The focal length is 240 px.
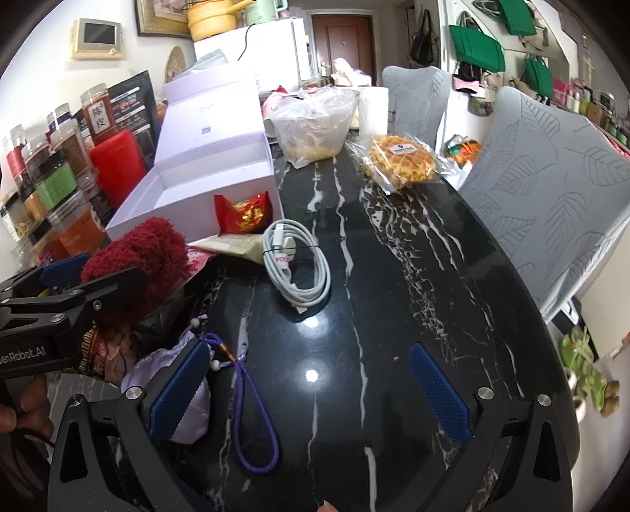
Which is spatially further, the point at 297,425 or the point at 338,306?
the point at 338,306

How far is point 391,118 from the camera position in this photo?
1.387ft

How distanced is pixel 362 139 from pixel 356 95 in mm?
86

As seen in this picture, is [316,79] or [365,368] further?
[316,79]

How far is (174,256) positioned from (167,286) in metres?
0.022

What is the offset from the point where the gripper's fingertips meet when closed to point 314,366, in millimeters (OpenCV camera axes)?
(2, 29, 24)

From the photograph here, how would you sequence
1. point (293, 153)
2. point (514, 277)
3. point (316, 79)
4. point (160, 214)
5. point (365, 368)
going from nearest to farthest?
point (365, 368), point (514, 277), point (160, 214), point (293, 153), point (316, 79)

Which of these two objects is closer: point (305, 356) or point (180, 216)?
point (305, 356)

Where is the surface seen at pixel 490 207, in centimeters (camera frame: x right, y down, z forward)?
(40.4, -13.8, 42.1)

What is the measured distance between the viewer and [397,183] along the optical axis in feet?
0.853

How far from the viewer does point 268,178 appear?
233 millimetres

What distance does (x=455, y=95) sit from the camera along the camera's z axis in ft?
4.176

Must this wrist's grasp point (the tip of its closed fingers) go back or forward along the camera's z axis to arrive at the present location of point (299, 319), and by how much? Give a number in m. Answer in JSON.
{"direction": "forward", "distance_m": 0.052}

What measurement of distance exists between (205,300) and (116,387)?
112mm

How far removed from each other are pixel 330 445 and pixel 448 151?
82.99 inches

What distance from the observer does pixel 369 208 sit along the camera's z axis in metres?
0.276

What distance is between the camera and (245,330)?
0.178 metres

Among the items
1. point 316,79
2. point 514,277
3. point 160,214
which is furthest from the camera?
point 316,79

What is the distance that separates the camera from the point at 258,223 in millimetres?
231

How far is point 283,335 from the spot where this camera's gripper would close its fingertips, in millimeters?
50

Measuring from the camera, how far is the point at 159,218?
0.156 meters

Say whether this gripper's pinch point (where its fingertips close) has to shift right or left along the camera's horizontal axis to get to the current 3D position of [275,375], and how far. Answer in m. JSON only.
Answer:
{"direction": "left", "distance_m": 0.024}

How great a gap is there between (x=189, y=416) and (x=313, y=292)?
0.124 meters

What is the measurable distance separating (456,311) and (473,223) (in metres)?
0.142

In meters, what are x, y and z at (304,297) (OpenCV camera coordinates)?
(-0.004, 0.021, 0.179)

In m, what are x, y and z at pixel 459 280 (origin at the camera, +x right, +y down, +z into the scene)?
(0.135, 0.010, 0.189)

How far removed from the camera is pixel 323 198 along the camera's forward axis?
300 mm
